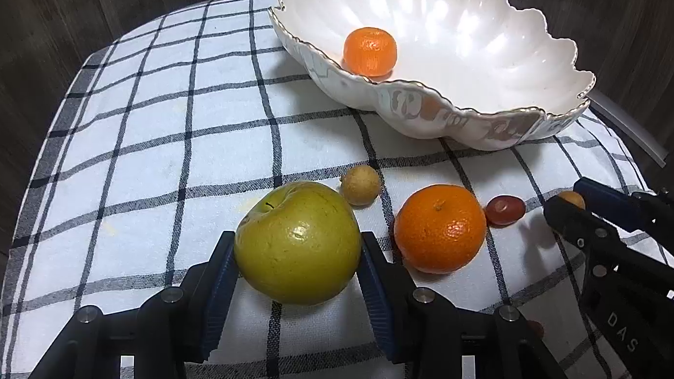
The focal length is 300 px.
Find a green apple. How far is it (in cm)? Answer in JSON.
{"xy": [299, 240], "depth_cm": 9.1}
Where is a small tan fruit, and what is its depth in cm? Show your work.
Position in the image: (361, 183)
Edge pixels: (346, 171), (374, 198)
Apparent size = √((374 − 346)² + (198 − 171)²) = 39 px
Physical size ≈ 2.1 cm
Distance = focal length × physical size / apparent size = 300 × 2.1 / 39 = 16.2 cm
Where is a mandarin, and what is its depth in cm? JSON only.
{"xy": [439, 230], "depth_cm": 12.1}
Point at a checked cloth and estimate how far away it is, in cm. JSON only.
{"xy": [193, 115], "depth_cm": 22.5}
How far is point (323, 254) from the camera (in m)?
0.09
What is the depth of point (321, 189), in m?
0.11
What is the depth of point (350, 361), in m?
0.11
